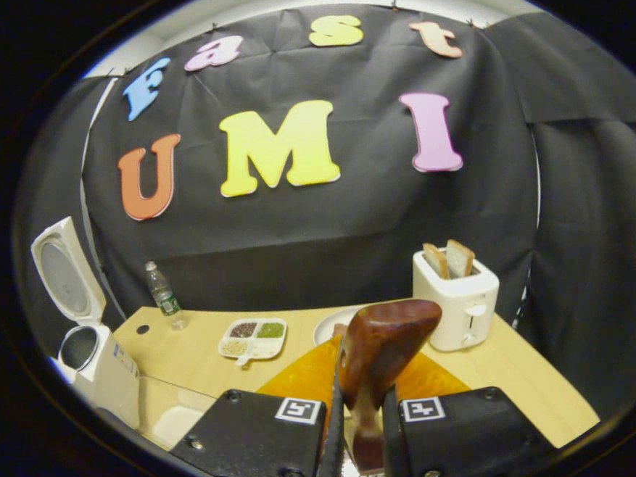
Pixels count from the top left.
In terms of distance to the camera, between the wooden spoon at (x=381, y=357) and the spot at (x=402, y=167) the larger belongs to the spot at (x=402, y=167).
The spot at (x=472, y=283) sits 30 centimeters from the camera.
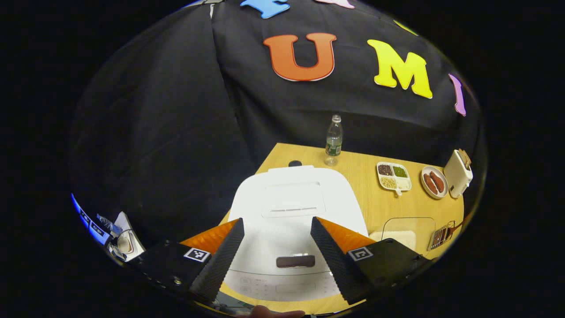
In terms of distance to the camera, between the spot at (x=255, y=157) and the spot at (x=372, y=225) the larger belongs to the spot at (x=255, y=157).
The spot at (x=301, y=58) sits 43 centimeters from the camera.
